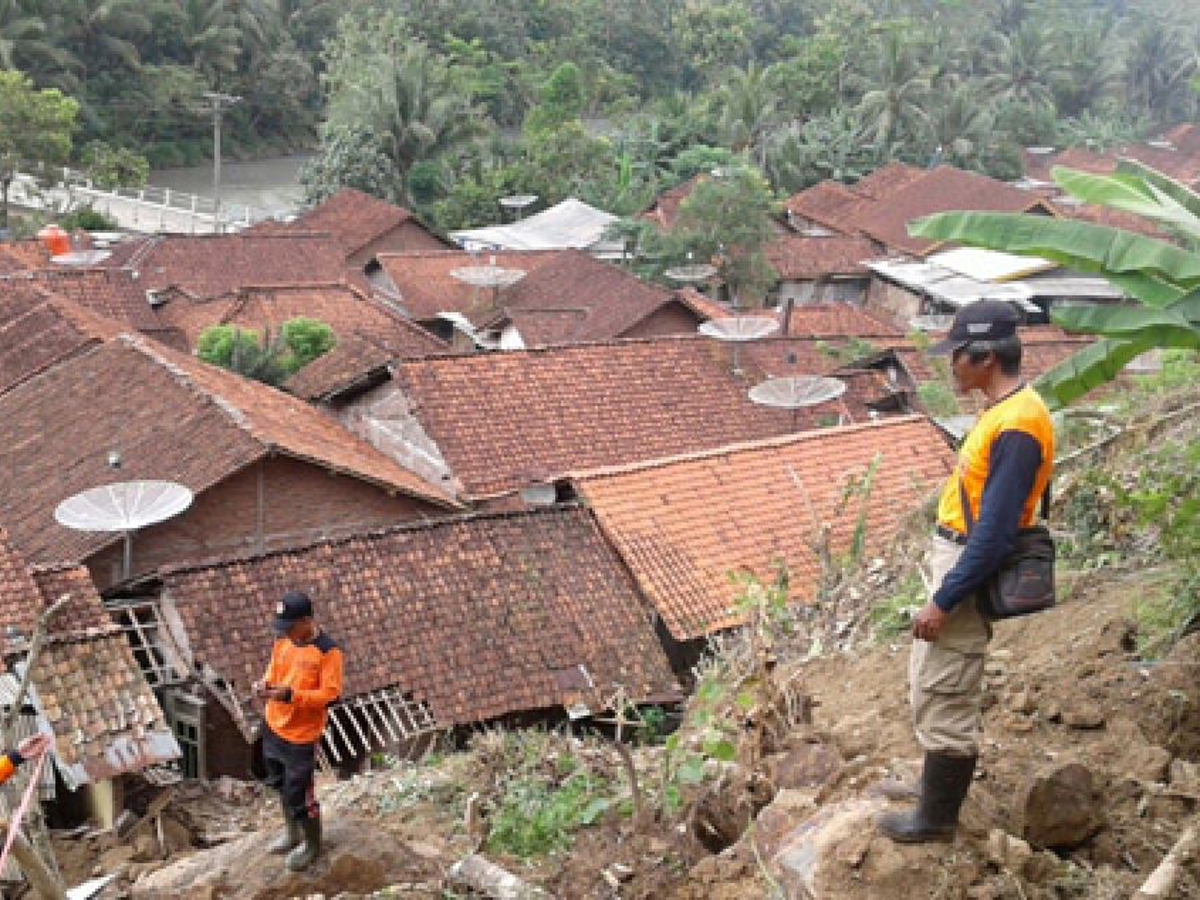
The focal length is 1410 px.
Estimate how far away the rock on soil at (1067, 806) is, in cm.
472.3
